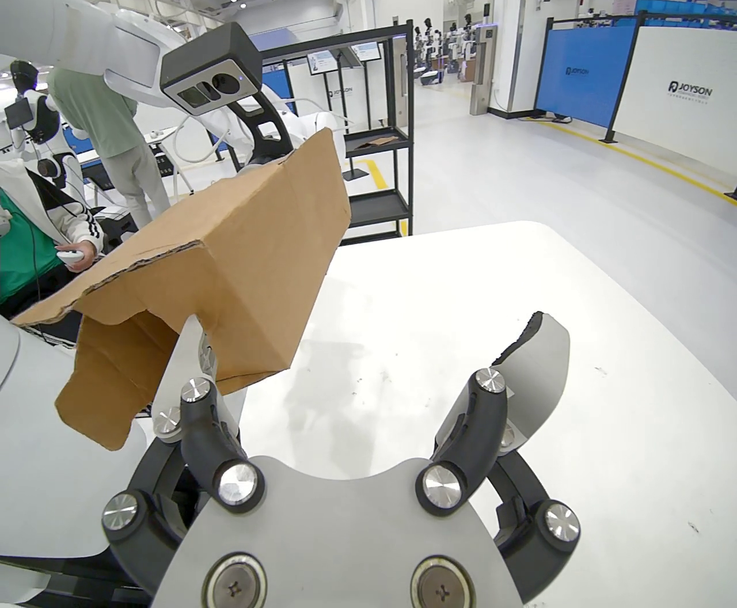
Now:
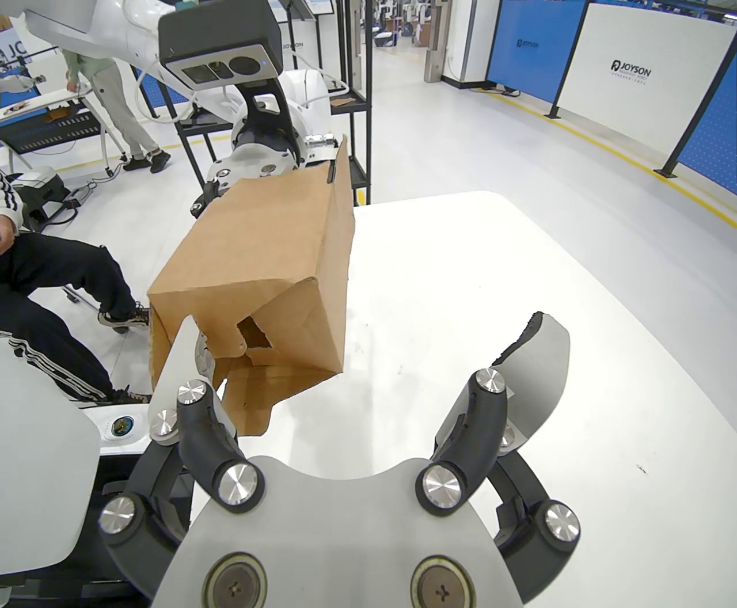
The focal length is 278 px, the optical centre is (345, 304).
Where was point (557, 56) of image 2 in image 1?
[609, 81]
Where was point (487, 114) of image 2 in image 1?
[536, 142]
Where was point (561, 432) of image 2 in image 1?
[602, 485]
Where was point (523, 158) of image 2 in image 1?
[576, 185]
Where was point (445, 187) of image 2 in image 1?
[490, 216]
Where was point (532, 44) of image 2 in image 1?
[582, 70]
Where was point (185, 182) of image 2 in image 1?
hidden
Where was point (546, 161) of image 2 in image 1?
[602, 187]
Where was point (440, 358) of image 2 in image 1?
hidden
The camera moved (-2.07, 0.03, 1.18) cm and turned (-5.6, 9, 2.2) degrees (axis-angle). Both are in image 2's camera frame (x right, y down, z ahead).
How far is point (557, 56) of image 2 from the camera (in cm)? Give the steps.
Match in image 1: (609, 81)
Lens distortion: too large to triangulate
Depth by eye ≈ 254.5 cm
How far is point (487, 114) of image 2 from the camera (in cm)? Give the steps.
Match in image 1: (536, 142)
Lens distortion: too large to triangulate
Depth by eye ≈ 302.8 cm
